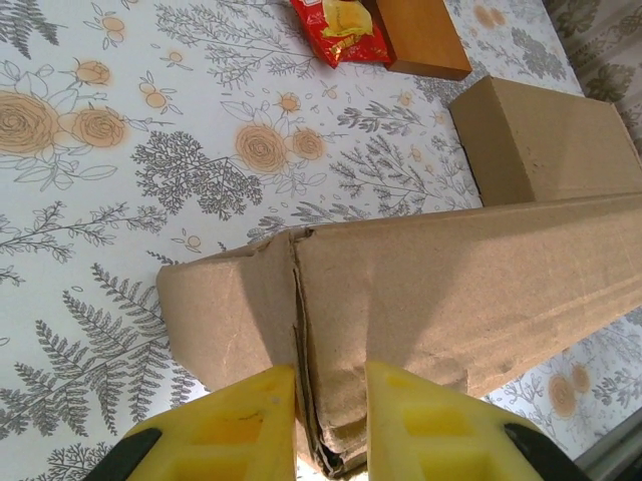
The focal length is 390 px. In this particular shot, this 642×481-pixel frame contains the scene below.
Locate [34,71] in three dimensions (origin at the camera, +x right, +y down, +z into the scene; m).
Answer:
(-0.173, -0.101, 0.230)

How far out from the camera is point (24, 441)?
0.18m

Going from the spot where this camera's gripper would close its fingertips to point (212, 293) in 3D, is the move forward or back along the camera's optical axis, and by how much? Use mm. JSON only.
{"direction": "forward", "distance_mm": 49}

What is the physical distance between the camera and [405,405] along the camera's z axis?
2.78 inches

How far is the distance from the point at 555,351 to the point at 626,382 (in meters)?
0.41

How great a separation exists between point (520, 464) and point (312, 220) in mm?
248

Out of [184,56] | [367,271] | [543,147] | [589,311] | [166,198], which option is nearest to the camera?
[367,271]

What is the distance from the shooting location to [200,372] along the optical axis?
0.583 feet

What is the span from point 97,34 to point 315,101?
164mm

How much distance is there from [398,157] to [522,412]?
0.25 m

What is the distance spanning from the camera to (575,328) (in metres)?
0.14

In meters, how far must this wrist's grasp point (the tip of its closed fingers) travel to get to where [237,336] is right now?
0.05

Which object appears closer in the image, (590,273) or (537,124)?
(590,273)

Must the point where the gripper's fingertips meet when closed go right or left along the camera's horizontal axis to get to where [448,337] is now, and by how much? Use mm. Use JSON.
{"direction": "right", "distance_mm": 33}

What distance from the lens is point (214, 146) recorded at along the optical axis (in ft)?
0.90

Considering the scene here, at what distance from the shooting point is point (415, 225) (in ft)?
0.35

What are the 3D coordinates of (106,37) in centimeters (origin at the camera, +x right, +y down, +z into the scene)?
(-14.6, -13.7, 26.0)

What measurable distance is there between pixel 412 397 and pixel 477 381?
0.05m

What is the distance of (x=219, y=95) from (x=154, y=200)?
99mm

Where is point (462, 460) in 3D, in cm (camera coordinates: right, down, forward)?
(2.1, 3.3, 5.8)

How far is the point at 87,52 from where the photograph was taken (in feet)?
0.82

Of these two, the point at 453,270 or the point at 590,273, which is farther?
the point at 590,273

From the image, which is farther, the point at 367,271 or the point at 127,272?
the point at 127,272

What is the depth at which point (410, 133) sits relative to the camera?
1.261 feet

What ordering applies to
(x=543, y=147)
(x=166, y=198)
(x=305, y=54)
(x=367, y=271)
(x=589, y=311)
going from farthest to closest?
(x=543, y=147) → (x=305, y=54) → (x=166, y=198) → (x=589, y=311) → (x=367, y=271)

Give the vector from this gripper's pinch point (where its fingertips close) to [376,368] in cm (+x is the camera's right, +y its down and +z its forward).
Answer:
(1.0, -0.6, -0.8)

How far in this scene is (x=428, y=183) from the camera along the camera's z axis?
1.230ft
